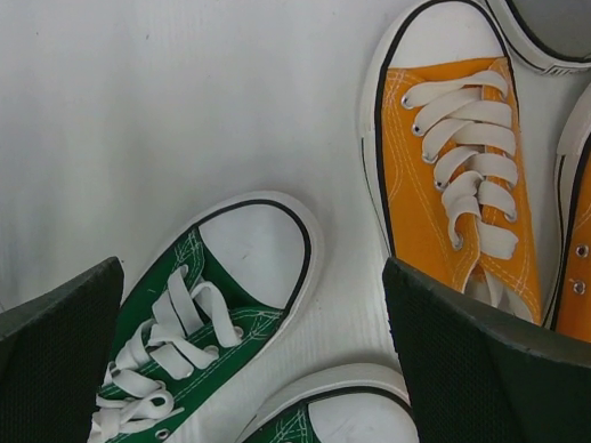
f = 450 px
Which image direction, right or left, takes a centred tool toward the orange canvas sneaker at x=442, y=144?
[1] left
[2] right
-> 2
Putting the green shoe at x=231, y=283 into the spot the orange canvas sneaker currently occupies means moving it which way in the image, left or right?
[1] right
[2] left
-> 1
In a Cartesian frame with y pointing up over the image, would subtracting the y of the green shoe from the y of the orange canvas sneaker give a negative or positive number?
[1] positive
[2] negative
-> 1
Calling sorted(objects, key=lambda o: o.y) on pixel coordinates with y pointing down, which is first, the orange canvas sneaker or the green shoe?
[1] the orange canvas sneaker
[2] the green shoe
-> 1
